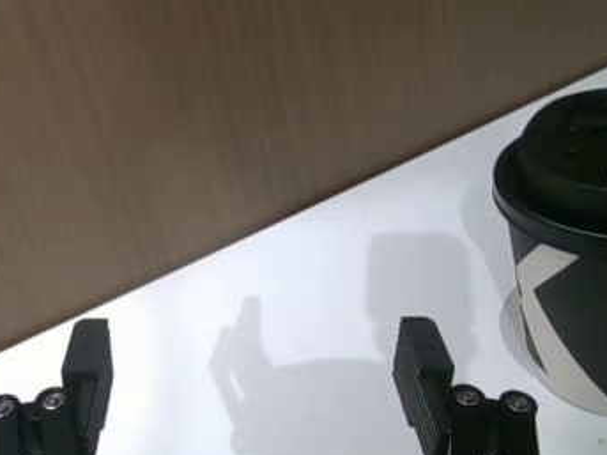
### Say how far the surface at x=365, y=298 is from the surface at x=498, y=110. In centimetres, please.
Around 23.0 cm.

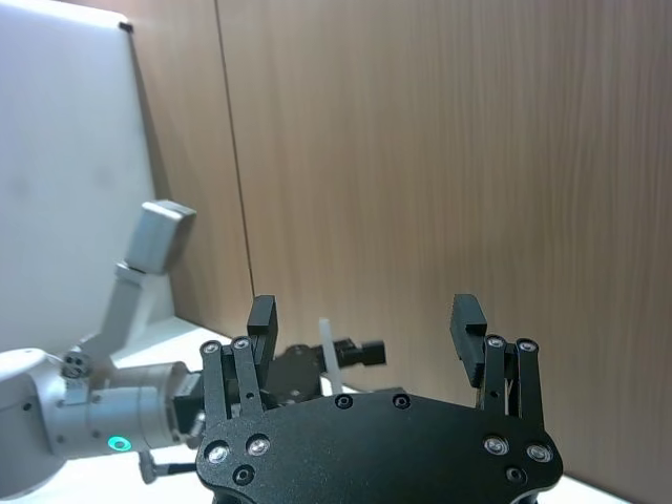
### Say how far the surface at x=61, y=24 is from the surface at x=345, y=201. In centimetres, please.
Around 71.2 cm.

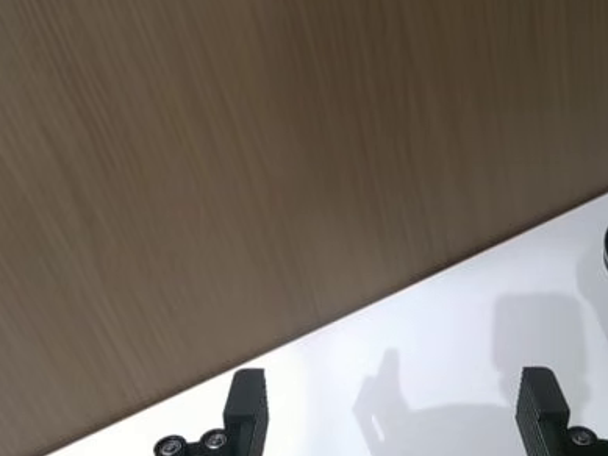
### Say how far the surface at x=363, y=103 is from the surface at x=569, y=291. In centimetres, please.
Around 17.1 cm.

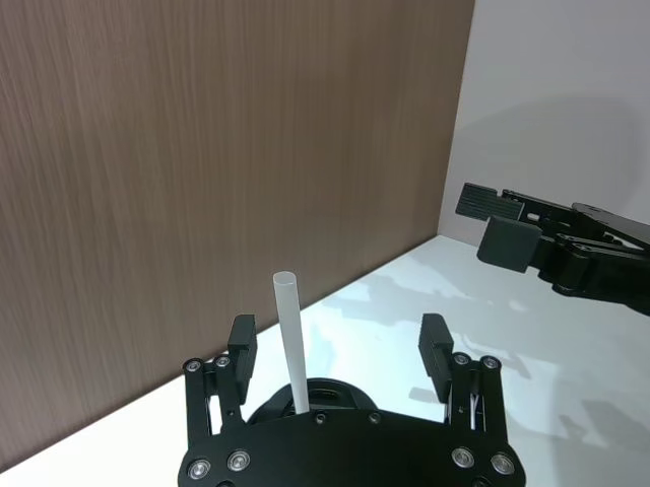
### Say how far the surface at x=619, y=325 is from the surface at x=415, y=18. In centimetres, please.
Around 47.4 cm.

